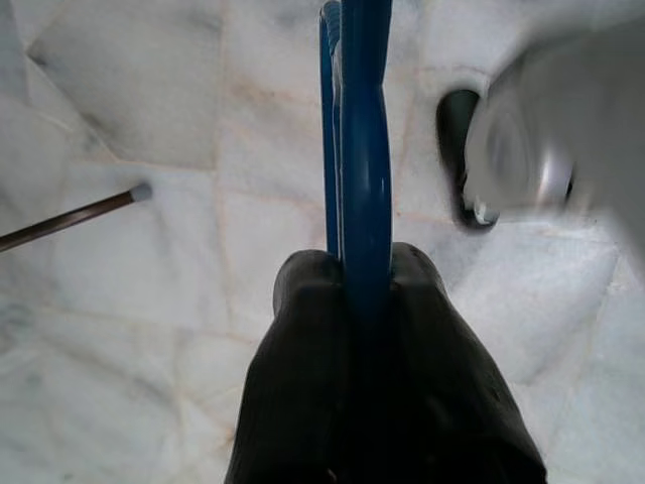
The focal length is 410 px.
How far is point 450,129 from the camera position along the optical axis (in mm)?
543

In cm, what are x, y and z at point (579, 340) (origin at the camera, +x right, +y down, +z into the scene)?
(38.3, 14.5, 61.2)

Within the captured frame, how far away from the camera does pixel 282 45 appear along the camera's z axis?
1.774ft

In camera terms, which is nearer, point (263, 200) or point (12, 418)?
point (263, 200)

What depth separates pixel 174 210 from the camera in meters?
0.644

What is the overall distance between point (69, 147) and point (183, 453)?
637mm

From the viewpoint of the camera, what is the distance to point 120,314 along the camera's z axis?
29.67 inches

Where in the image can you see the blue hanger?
(357,130)

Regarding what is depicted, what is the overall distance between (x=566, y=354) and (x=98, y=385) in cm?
87.8

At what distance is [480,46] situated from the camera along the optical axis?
50.7 cm

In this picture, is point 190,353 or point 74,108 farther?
point 190,353

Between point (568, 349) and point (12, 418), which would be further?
point (12, 418)

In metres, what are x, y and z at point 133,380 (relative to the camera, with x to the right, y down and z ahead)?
(-0.390, 0.272, 0.805)

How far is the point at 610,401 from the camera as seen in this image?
632 mm

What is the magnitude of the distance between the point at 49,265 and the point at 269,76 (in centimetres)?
56.0

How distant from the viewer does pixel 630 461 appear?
658mm

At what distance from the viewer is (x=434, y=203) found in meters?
0.579

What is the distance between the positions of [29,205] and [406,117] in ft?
2.156
